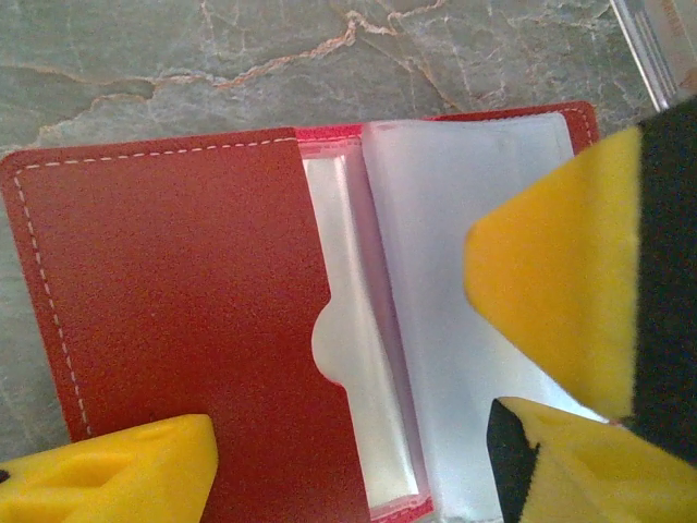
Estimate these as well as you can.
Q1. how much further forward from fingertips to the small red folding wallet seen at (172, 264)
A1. 0.013 metres

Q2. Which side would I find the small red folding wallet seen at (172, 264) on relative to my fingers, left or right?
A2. Left

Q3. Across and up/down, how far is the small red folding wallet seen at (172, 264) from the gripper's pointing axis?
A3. 0.038 metres left / 0.032 metres up

